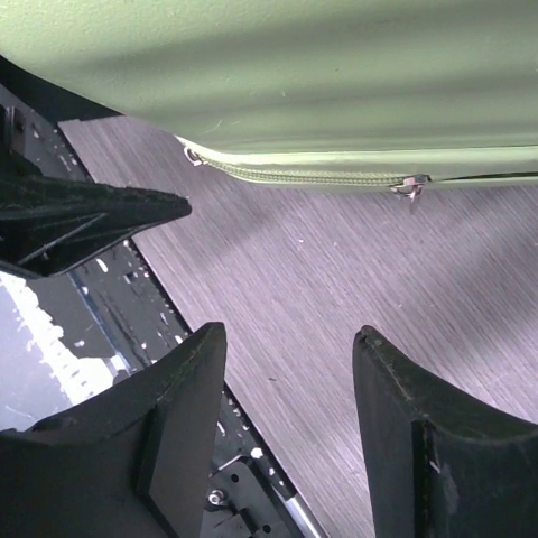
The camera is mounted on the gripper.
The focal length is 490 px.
how far till the fingertips are even with the luggage near (276, 120)
No need to be exact. Answer: 1 in.
